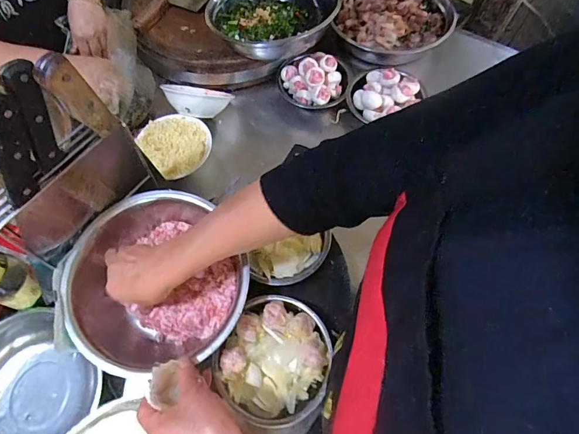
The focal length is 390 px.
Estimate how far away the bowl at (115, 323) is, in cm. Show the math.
Endpoints: (59, 283), (249, 283)
Physical size ≈ 26.0 cm
Size in pixels = 249 - 59 = 190 px
Distance = focal length * physical size / size in pixels = 390 * 26.0 / 190 = 53.4 cm
